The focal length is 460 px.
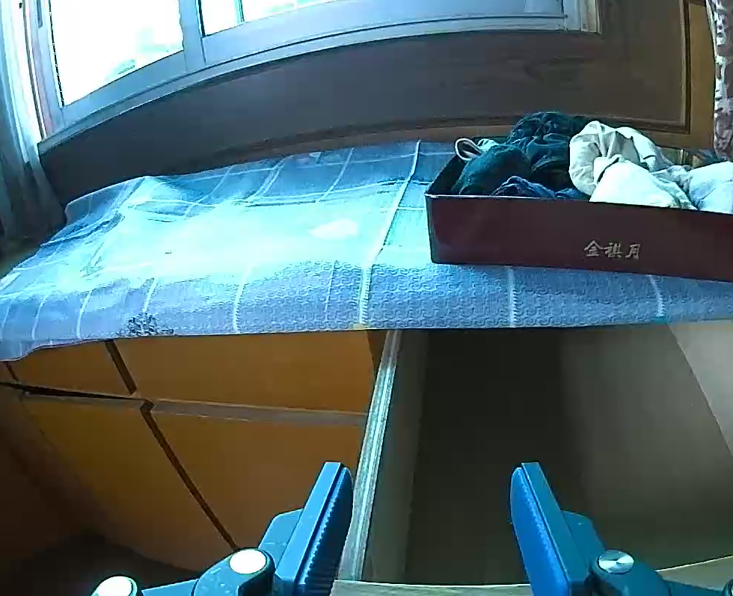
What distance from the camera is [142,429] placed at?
576mm

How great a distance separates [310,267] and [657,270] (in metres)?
0.270

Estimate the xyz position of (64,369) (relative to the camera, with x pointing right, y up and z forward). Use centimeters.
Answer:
(-44.7, -9.0, 56.6)

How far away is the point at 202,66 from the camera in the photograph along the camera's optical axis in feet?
2.797

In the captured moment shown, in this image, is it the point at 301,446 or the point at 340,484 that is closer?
the point at 340,484

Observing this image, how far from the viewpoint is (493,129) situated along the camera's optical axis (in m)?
0.687

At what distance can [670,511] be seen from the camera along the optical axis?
28.3 centimetres

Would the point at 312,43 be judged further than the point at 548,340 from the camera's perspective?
Yes

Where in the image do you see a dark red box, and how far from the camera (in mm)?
[598,248], 293 mm

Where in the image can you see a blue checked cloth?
(232, 256)

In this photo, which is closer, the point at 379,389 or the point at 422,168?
the point at 379,389

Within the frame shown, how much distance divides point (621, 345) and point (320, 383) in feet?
1.089

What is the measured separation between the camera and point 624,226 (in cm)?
27.8

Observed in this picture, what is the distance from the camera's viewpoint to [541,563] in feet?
0.241

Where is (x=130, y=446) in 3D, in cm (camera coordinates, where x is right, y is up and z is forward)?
(-36.4, -21.1, 60.8)

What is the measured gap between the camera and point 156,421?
556mm

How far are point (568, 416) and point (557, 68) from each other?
0.532m

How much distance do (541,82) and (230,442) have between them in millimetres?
683

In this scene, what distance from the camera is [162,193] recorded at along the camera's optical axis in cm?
70.8
